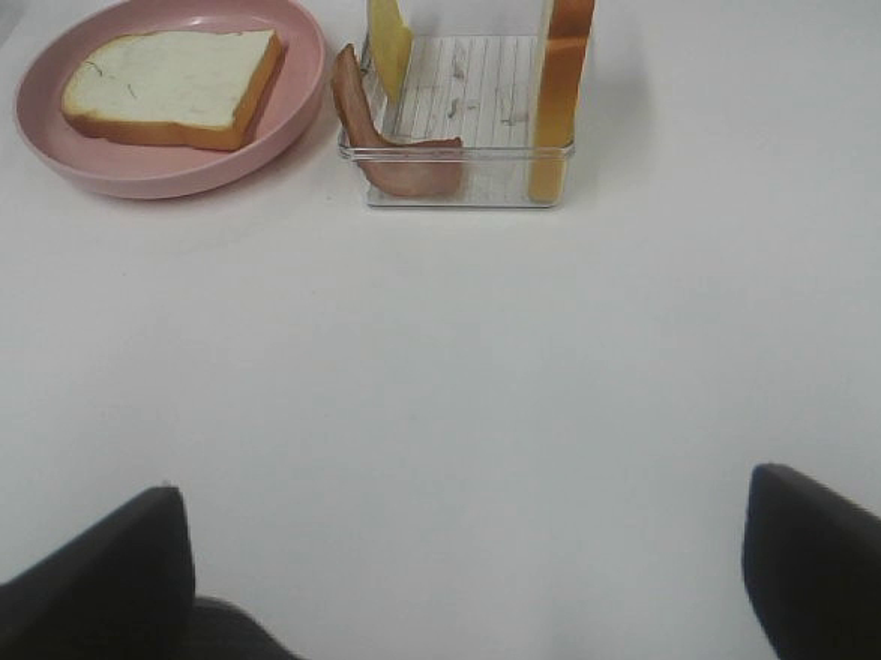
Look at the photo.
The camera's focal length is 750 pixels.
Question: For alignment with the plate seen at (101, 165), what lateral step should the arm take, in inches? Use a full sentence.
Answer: Measured sideways from the fingers, the position of the plate seen at (101, 165) is 8.5 inches left.

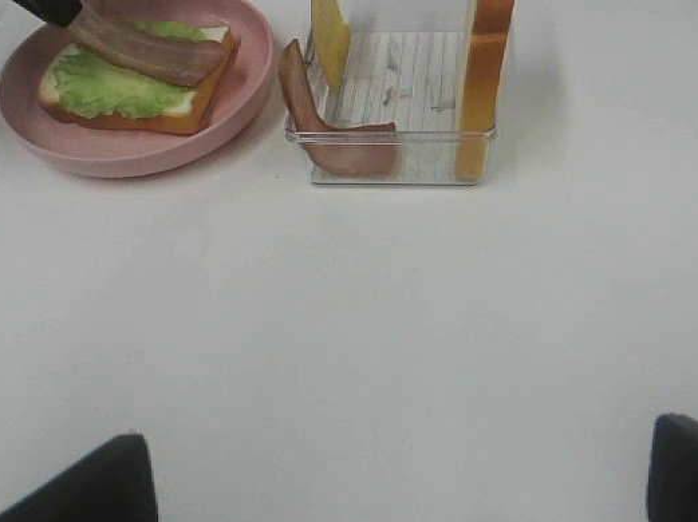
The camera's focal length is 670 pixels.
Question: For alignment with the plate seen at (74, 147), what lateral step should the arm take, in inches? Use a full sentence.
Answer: Measured sideways from the fingers, the position of the plate seen at (74, 147) is 8.5 inches left.

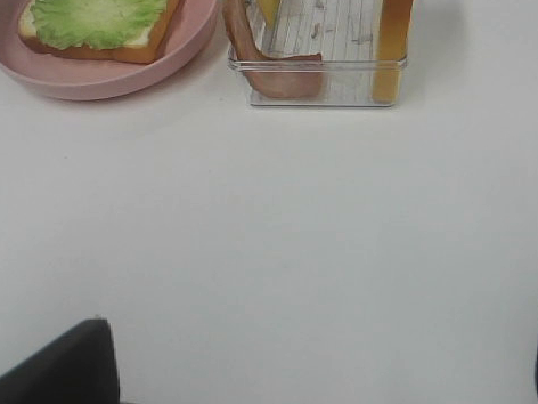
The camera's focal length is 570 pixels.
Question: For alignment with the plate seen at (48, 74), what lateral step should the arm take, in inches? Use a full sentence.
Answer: Measured sideways from the fingers, the position of the plate seen at (48, 74) is 8.5 inches left.

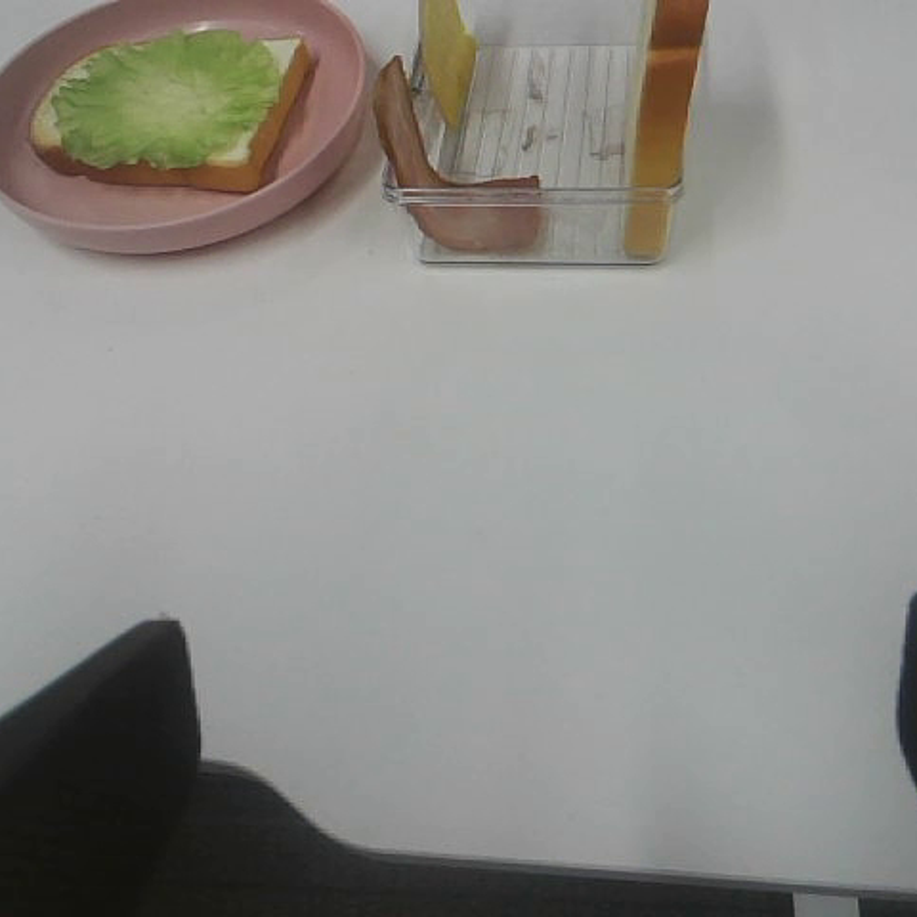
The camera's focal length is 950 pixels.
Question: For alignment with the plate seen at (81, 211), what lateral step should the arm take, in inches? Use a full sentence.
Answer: Measured sideways from the fingers, the position of the plate seen at (81, 211) is 8.5 inches left.

